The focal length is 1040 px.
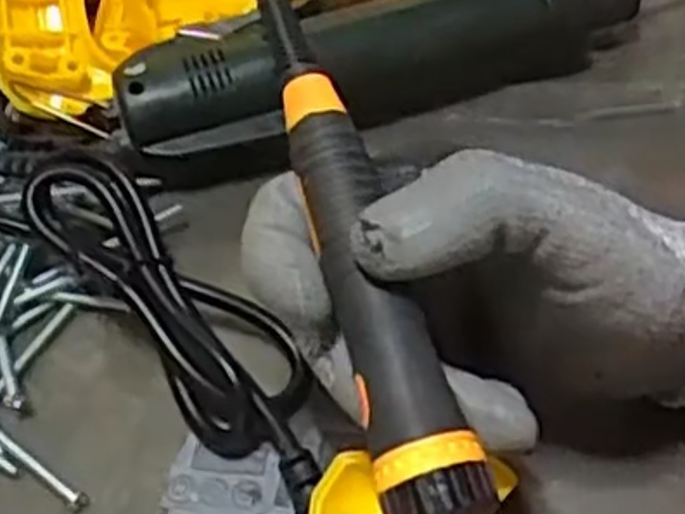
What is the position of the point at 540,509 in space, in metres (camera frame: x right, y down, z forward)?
(0.058, 0.073, 0.305)

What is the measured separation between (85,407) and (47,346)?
1.08 inches

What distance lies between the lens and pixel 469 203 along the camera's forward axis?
0.226 meters

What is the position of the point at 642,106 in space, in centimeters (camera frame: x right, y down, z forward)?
(11.7, -5.9, 40.1)

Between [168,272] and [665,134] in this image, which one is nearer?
[168,272]

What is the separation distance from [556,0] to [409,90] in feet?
0.221

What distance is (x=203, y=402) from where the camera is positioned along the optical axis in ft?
1.075

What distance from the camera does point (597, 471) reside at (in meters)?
0.313

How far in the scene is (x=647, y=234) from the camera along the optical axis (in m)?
0.249

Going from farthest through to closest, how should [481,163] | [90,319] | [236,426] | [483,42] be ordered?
[483,42], [90,319], [236,426], [481,163]

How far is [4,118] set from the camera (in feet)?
1.323

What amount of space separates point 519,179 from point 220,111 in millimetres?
172

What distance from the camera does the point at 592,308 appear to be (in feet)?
0.809

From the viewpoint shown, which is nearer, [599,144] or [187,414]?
[187,414]

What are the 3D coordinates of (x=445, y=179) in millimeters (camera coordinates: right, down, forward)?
(23, -18, 231)

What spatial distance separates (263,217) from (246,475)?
9.5 centimetres

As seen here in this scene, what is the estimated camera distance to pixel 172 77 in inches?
14.83

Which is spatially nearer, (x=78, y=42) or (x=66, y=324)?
(x=66, y=324)

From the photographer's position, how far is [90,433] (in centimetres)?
33.5

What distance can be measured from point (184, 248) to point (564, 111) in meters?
0.155

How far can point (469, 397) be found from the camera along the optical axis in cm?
25.5

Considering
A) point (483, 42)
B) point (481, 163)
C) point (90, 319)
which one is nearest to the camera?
point (481, 163)

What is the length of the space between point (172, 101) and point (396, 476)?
0.197 m
